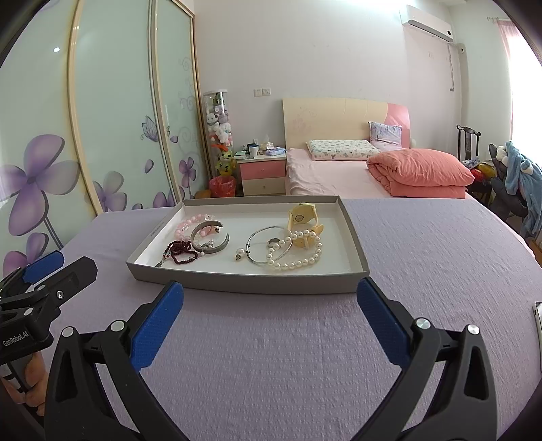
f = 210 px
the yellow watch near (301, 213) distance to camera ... 14 inches
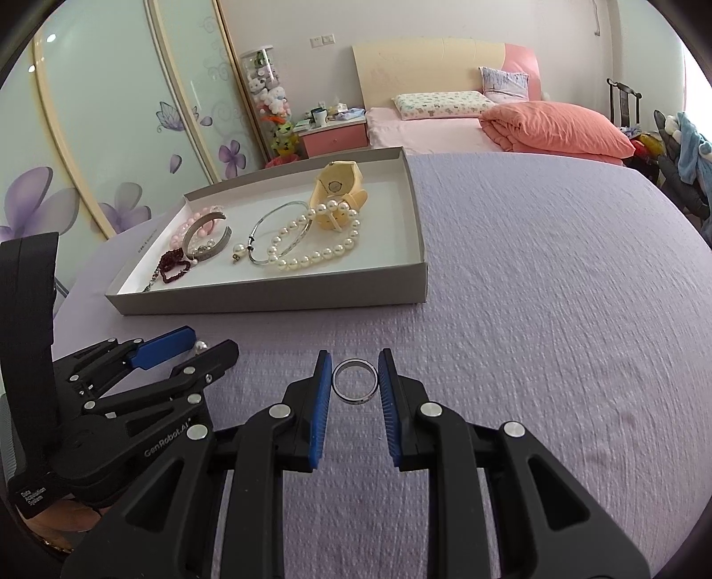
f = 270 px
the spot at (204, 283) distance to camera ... 9 inches
